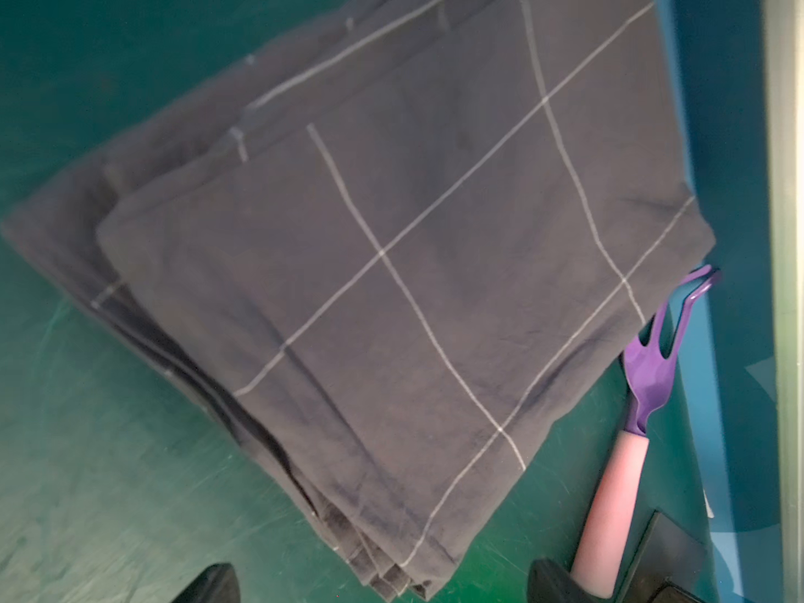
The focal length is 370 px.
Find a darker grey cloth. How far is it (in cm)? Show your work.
Location: (389, 234)
Edge pixels: (257, 53), (595, 379)
Apparent span = sqrt((595 - 257)**2 + (379 - 53)**2) = 470 px
True span ~ 18.1 cm
Distance = focal length * true span / apparent span = 370 * 18.1 / 470 = 14.2 cm
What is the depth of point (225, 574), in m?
0.084
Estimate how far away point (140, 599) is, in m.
0.119
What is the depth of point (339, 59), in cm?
11.3
